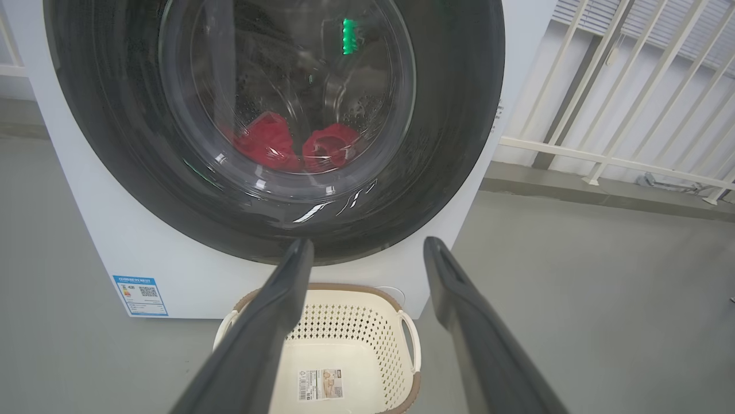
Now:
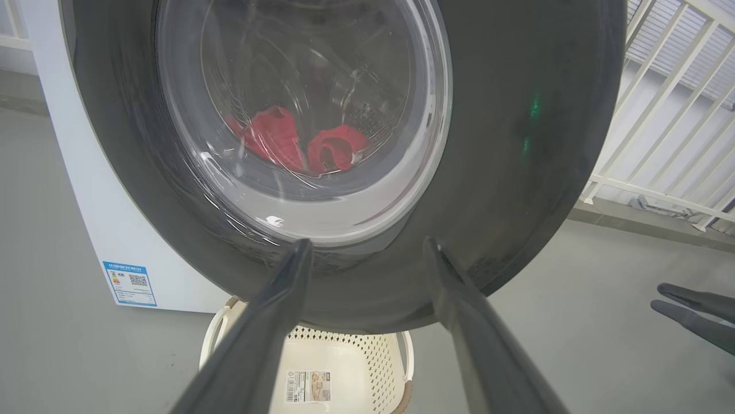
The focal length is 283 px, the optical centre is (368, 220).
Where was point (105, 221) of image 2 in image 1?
[112, 236]
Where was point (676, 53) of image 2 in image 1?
[672, 24]
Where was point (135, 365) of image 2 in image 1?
[150, 374]
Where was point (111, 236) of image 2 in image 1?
[118, 250]
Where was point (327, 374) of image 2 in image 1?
[338, 371]
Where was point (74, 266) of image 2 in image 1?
[86, 282]
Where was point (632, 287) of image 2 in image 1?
[643, 266]
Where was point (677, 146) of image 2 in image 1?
[681, 119]
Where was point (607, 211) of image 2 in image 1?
[614, 191]
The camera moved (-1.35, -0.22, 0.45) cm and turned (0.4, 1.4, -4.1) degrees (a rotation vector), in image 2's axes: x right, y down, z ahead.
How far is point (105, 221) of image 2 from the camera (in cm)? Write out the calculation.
Match in image 1: (112, 236)
Lens distortion: too large to triangulate
Depth by eye: about 38.6 cm
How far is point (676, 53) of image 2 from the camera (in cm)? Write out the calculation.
Match in image 1: (672, 24)
Lens distortion: too large to triangulate
Depth by eye: about 109.9 cm
